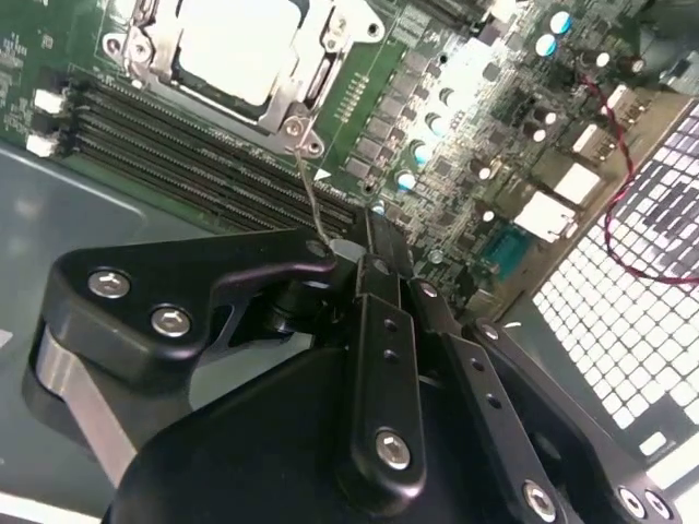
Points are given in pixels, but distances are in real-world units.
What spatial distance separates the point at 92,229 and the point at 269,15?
0.13 meters

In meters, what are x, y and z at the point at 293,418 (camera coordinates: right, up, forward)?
(-0.009, -0.025, 0.069)

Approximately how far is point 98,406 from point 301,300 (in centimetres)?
5.2

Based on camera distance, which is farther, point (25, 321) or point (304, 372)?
point (25, 321)

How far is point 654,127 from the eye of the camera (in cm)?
17.3

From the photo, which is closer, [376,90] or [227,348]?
[227,348]

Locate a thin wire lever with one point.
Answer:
(311, 197)

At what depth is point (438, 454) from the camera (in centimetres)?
7.4

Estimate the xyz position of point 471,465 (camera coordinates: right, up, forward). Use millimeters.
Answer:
(21, -35, 73)

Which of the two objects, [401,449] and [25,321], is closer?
[401,449]

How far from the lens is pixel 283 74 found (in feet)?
0.60

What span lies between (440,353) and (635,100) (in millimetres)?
160

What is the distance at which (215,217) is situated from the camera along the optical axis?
0.723 feet

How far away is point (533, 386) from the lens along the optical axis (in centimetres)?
10.1

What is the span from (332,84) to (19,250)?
0.595 ft

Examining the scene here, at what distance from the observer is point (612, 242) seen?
170 mm

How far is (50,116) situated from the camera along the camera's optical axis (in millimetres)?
183

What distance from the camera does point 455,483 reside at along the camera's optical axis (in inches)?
2.74
